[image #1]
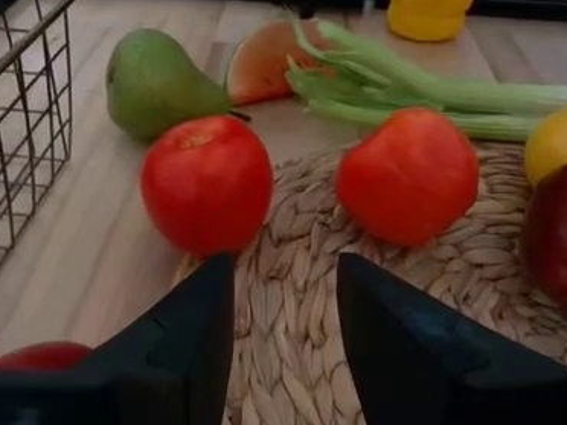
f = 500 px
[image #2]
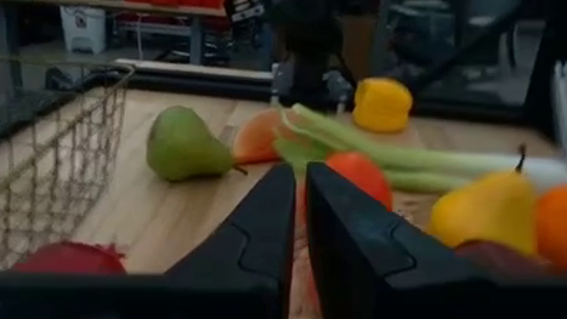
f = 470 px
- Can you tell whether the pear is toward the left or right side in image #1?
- left
